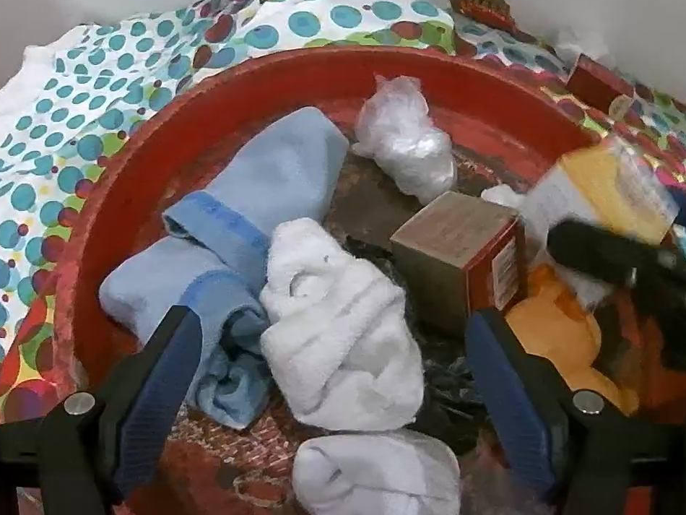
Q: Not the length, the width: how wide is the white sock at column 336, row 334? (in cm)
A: 4.4
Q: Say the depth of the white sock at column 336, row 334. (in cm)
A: 13.1
